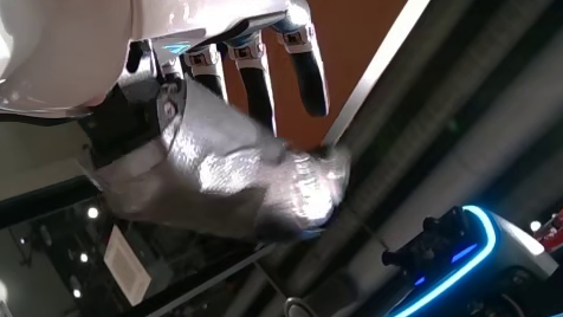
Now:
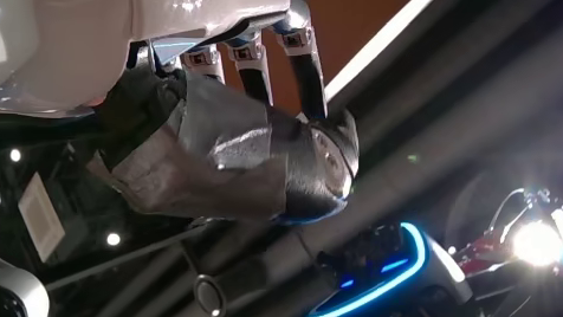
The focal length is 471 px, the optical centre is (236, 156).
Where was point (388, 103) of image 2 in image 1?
[446, 87]
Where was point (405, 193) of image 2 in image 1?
[485, 176]
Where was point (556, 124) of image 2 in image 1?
out of view
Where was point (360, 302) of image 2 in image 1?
[430, 296]
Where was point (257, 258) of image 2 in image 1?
[342, 272]
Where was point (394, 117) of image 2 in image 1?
[455, 100]
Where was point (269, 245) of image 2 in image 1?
[352, 256]
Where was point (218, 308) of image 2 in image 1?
out of view
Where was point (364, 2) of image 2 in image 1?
out of view
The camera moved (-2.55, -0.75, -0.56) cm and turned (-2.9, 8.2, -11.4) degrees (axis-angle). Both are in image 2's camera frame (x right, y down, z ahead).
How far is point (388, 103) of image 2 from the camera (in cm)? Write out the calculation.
Match in image 1: (446, 87)
Lens distortion: small
With the camera's turn undone = (446, 87) rotated by (2.9, -8.2, 11.4) degrees = (382, 101)
Shift in x = 382 - 388 = -6 px, too small to triangulate
Depth by eye ≈ 224.1 cm
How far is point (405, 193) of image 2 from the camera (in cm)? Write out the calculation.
Match in image 1: (485, 176)
Lens distortion: small
With the camera's turn undone = (485, 176) rotated by (2.9, -8.2, 11.4) degrees = (398, 191)
Shift in x = 398 - 405 = -7 px, too small to triangulate
Depth by eye ≈ 222.0 cm
